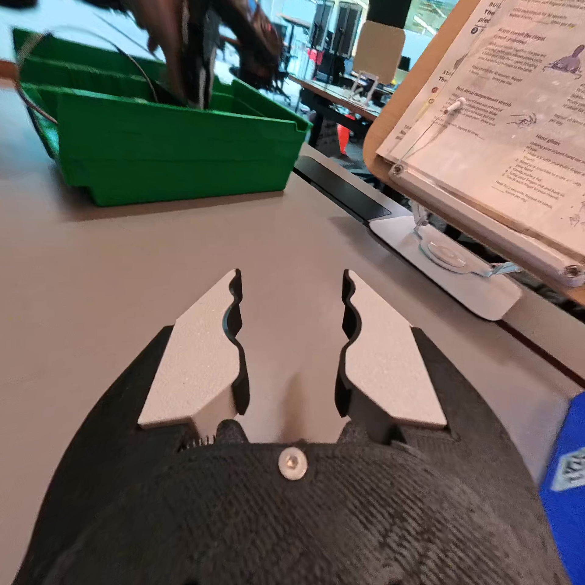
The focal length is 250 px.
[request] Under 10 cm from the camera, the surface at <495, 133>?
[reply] No.
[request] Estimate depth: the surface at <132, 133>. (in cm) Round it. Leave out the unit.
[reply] 23
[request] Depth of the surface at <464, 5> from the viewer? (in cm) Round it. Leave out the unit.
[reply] 27
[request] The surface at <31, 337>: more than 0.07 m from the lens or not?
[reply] Yes.
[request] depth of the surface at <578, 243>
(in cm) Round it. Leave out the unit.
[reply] 22
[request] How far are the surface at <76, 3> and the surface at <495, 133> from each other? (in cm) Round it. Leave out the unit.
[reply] 186
